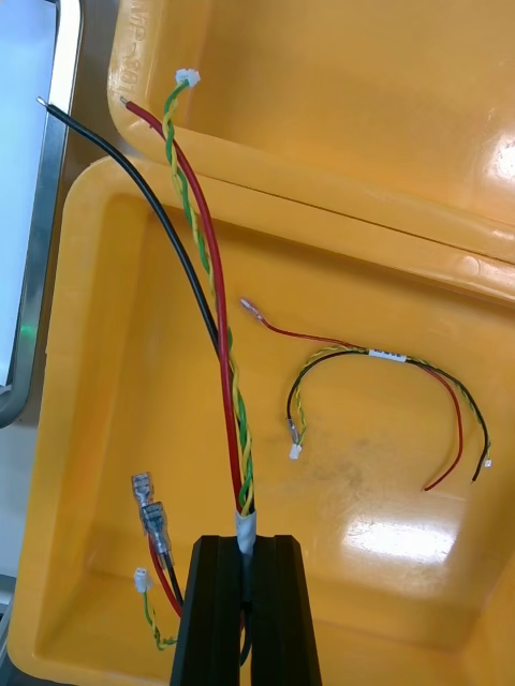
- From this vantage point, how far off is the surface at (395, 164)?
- 22.9cm
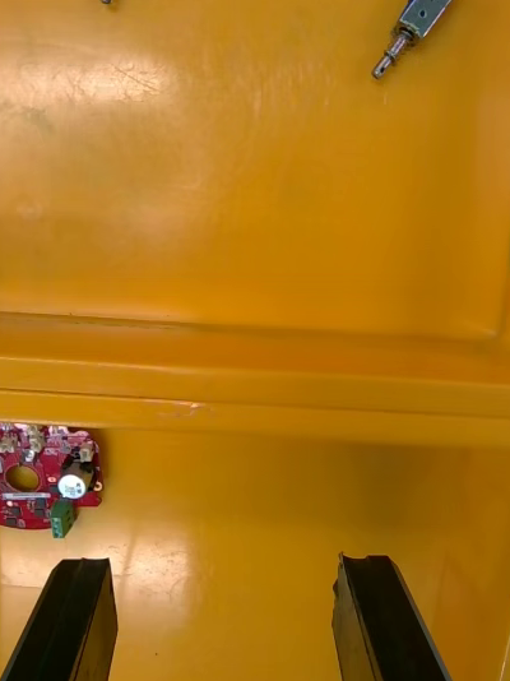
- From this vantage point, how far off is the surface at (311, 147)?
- 25.2cm
